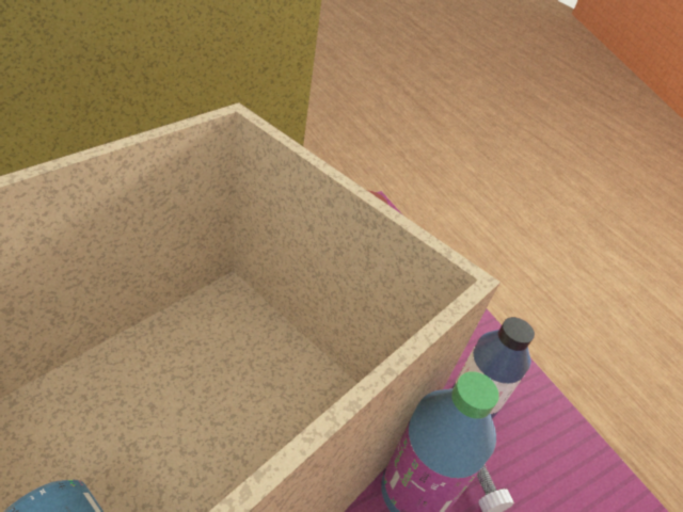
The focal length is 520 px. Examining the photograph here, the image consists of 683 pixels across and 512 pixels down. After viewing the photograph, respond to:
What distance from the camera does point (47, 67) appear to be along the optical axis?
0.73 meters

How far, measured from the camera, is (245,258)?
60.3cm

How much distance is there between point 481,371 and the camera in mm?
501

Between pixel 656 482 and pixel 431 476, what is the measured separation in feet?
4.76

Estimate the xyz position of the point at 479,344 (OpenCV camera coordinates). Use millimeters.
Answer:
(135, 86, 507)

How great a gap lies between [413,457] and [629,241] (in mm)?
2284

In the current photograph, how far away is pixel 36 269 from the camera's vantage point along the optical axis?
0.43 m

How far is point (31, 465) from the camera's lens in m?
0.44

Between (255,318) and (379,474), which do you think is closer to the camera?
(379,474)

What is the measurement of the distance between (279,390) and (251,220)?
18.1 centimetres

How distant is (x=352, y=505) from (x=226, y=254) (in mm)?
304

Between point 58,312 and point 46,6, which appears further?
point 46,6

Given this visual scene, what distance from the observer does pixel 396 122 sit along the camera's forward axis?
276.9 centimetres

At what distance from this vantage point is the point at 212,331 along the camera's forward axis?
570 mm

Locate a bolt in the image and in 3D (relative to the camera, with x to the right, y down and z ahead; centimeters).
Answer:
[492,497], at (13.4, 21.4, 46.1)

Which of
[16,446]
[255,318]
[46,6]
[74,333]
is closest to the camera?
[16,446]

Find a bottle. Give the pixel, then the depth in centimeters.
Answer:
(442,447), 37.6 centimeters

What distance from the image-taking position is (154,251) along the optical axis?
51.7cm

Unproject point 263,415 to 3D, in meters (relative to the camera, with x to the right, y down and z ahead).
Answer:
(-0.077, 0.156, 0.508)
